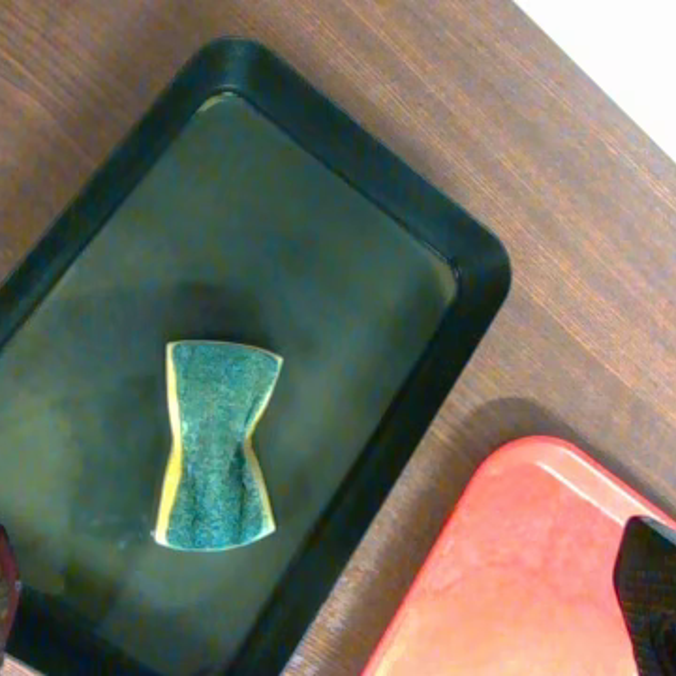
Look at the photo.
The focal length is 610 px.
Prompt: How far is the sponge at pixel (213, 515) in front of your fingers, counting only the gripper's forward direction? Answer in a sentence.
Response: For the fingertips to be even with the sponge, the arm must advance 13.6 centimetres.

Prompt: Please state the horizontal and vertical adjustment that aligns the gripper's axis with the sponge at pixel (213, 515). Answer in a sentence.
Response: Aligning the claw with the sponge at pixel (213, 515) in the gripper's own frame takes 4.7 centimetres left and 11.5 centimetres down.

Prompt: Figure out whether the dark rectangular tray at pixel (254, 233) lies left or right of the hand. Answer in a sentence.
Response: To grasp the dark rectangular tray, the jaws have to slide left.

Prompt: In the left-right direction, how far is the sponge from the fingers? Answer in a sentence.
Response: Compared with the fingertips, the sponge sits off to the side by 4.7 centimetres left.

